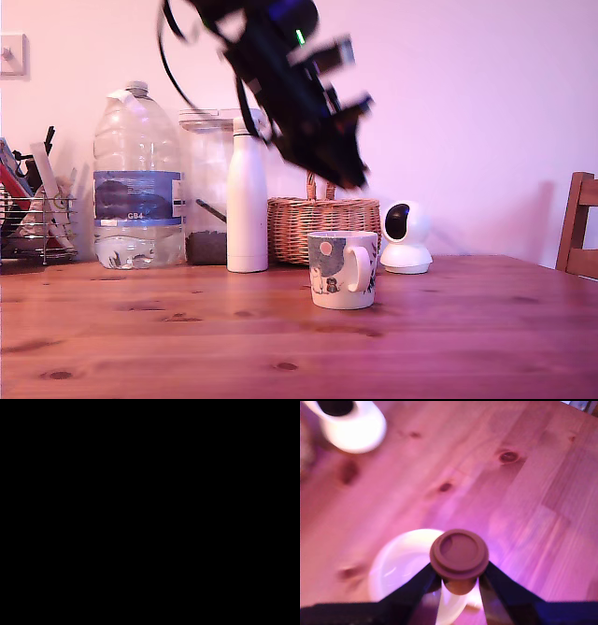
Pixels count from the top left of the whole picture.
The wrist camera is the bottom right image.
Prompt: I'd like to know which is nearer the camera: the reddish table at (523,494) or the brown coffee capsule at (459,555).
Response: the brown coffee capsule

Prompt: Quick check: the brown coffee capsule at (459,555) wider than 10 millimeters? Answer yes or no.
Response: yes

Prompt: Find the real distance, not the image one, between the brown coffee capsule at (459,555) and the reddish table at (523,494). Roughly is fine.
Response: roughly 22 centimeters

